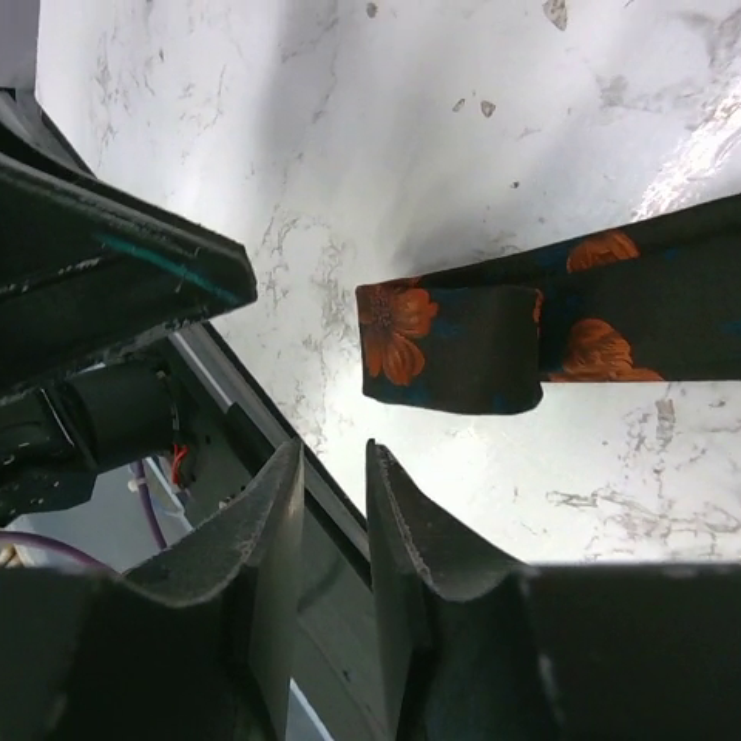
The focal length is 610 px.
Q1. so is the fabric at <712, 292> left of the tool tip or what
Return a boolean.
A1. False

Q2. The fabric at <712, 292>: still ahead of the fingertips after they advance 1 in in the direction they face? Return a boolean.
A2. True

